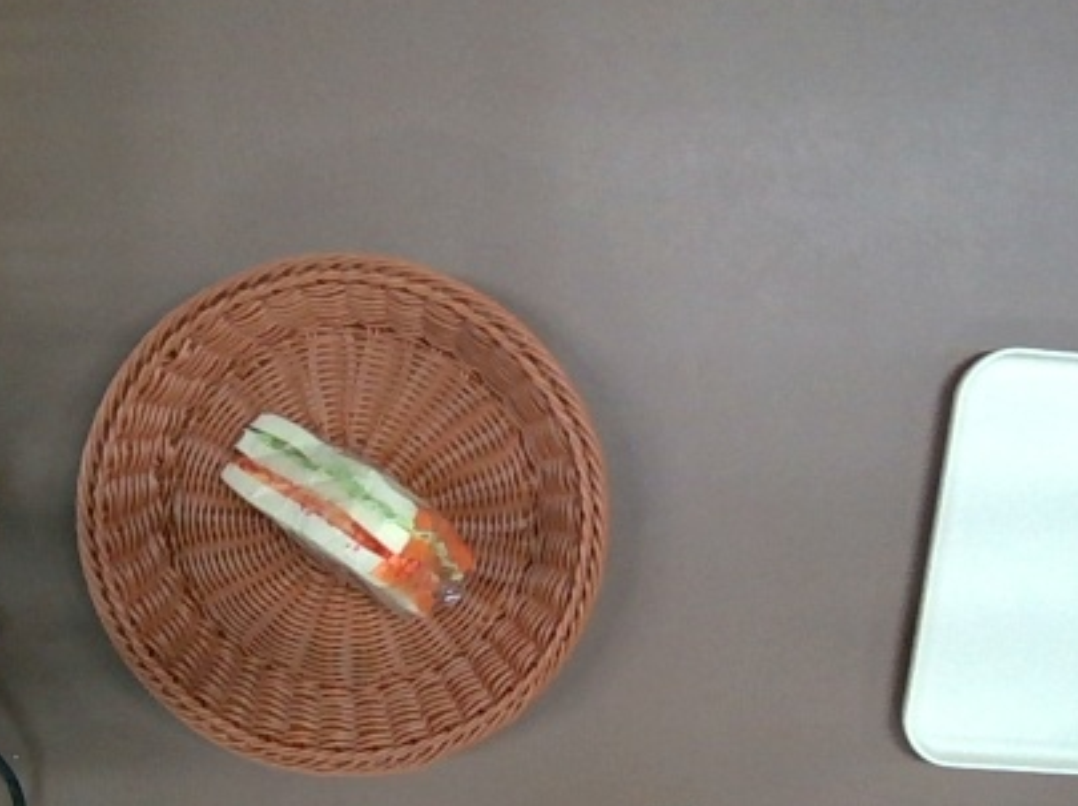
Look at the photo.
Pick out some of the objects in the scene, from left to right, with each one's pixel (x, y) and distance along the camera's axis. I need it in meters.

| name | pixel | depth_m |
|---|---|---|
| brown wicker basket | [278, 658] | 0.618 |
| wrapped sandwich | [360, 520] | 0.575 |

